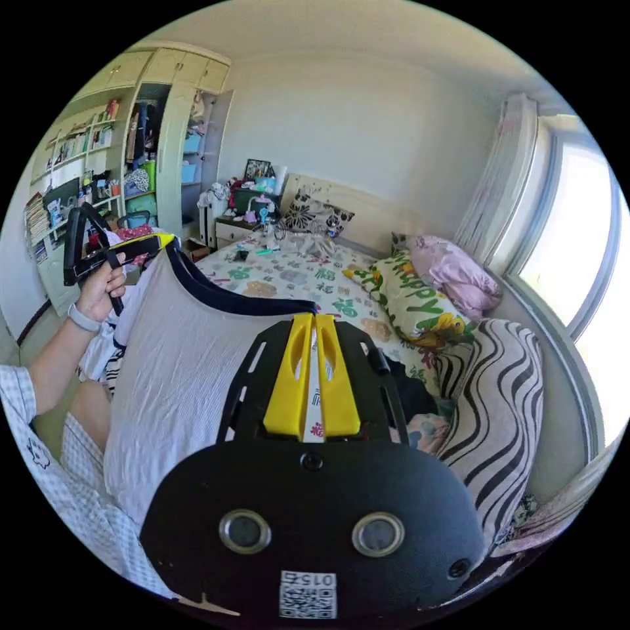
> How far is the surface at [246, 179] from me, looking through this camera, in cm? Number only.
178.0
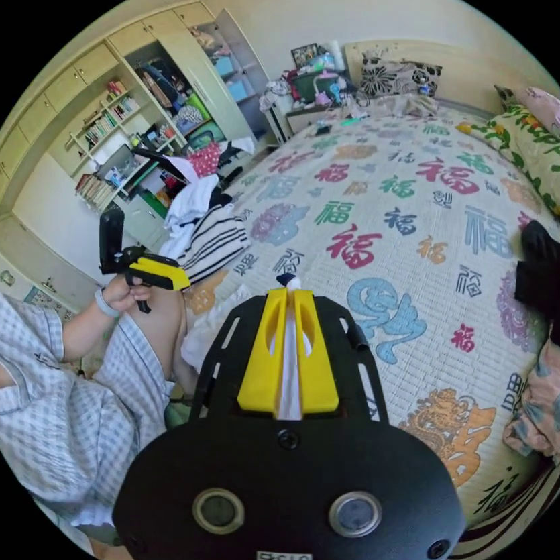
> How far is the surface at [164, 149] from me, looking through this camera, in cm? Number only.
169.3
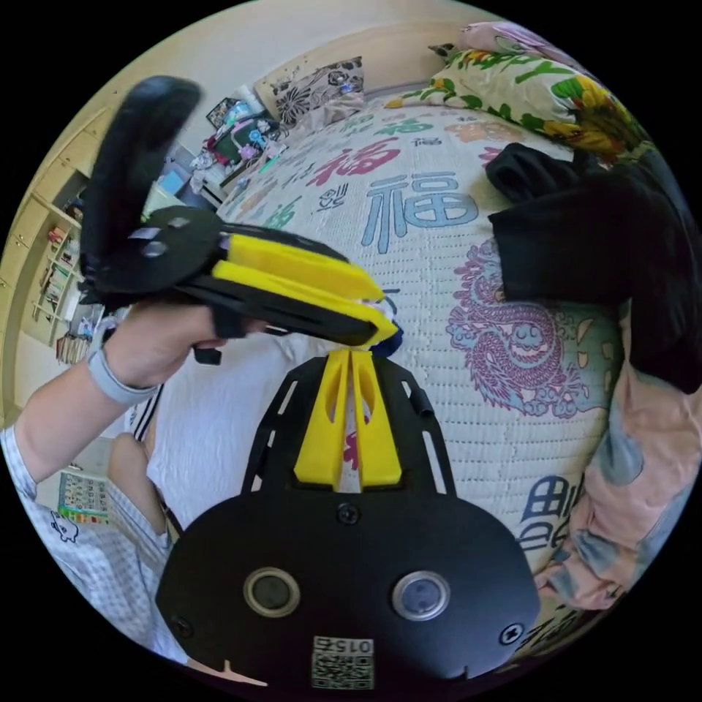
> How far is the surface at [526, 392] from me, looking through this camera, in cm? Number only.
11.9
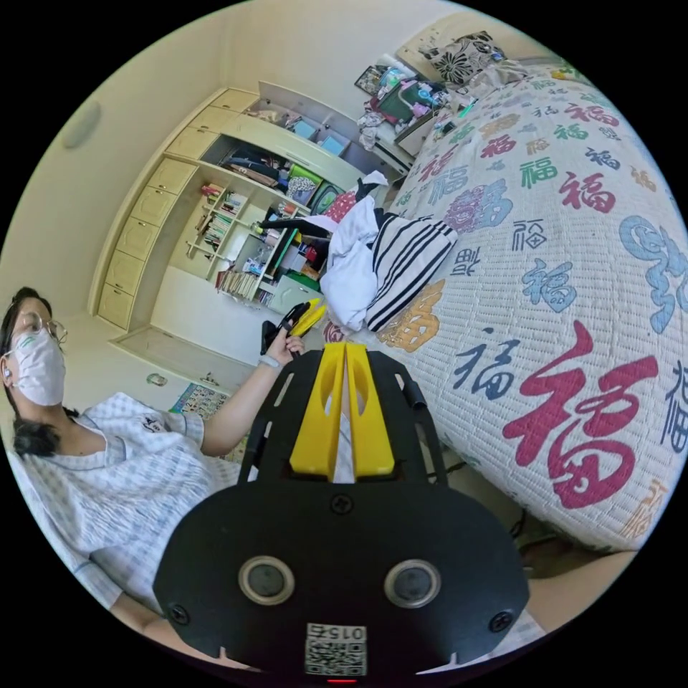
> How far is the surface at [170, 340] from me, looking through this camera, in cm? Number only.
215.3
